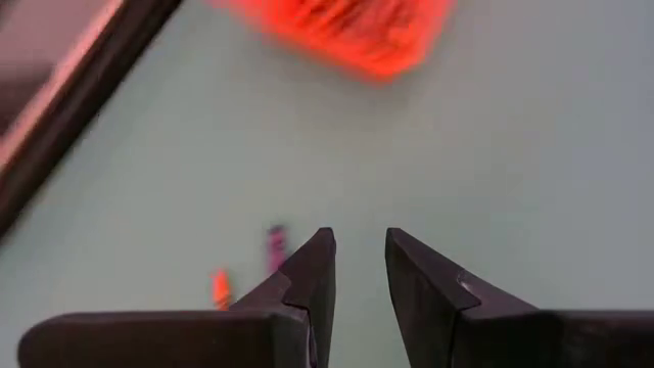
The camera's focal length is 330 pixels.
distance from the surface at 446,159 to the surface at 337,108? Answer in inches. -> 3.2
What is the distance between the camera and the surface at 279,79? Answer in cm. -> 23.3
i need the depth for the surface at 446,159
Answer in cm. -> 21.8
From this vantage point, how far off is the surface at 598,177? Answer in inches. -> 8.3
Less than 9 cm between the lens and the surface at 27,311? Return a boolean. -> false
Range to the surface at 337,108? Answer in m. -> 0.227
